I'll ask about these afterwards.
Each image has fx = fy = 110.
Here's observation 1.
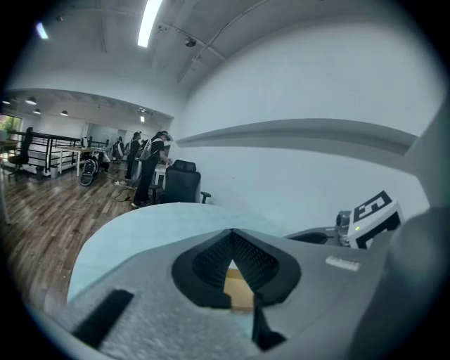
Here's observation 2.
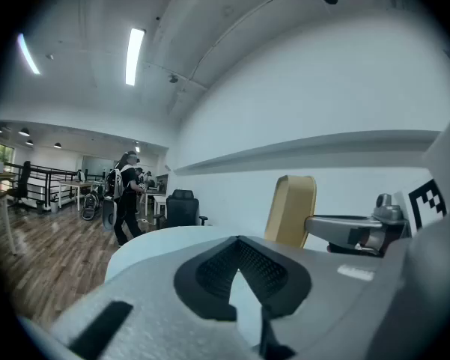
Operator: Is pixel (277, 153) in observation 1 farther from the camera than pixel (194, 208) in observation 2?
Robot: no
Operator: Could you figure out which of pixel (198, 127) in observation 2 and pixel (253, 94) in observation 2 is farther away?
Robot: pixel (198, 127) in observation 2
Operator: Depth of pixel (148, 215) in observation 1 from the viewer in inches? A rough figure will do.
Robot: roughly 18 inches
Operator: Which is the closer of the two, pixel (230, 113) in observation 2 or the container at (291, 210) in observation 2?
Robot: the container at (291, 210) in observation 2
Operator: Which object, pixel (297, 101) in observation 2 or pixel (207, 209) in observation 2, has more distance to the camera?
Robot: pixel (207, 209) in observation 2
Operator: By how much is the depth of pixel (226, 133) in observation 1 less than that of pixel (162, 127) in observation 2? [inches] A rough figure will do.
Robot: 67 inches
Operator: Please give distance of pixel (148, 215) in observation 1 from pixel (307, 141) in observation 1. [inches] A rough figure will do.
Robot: roughly 43 inches
